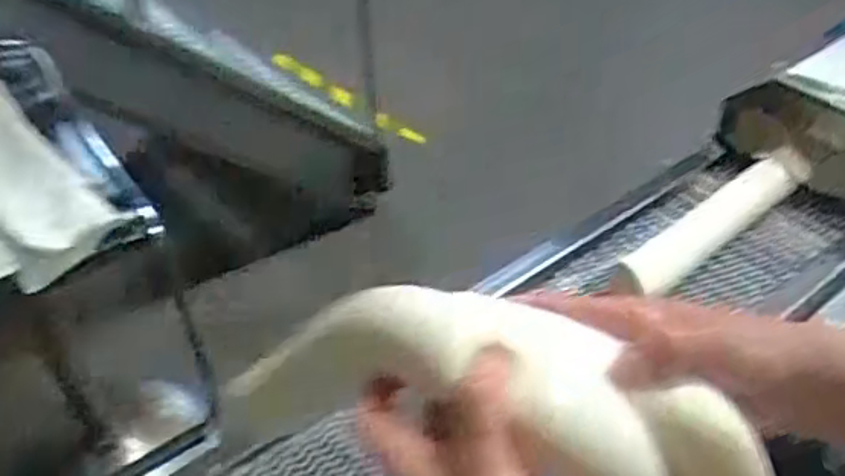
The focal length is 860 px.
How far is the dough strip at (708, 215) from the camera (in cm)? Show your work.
Edges: (618, 293), (805, 160)
Actual size ≈ 22.5 cm
Size in pixels = sqrt((805 - 618)^2 + (293 - 160)^2) = 229 px
Depth = focal length * actual size / size in pixels = 860 * 22.5 / 229 = 84.5 cm
